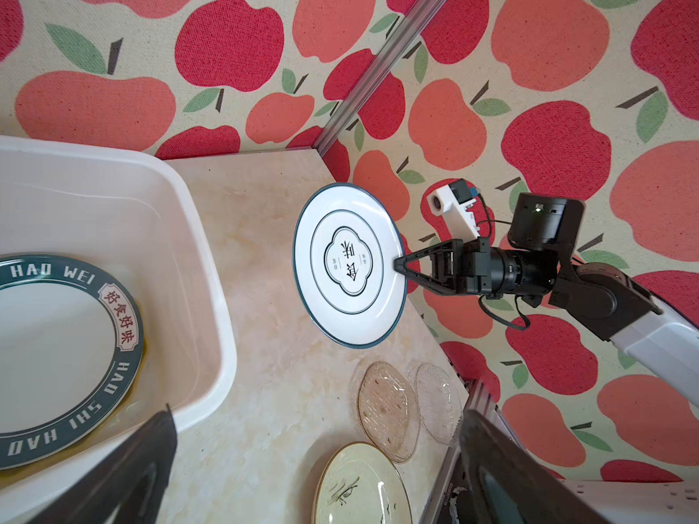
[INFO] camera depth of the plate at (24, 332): 290 millimeters
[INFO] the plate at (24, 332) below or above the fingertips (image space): above
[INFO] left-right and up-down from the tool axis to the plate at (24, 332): 286 millimeters to the left, 105 millimeters down
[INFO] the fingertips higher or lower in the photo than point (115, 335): lower
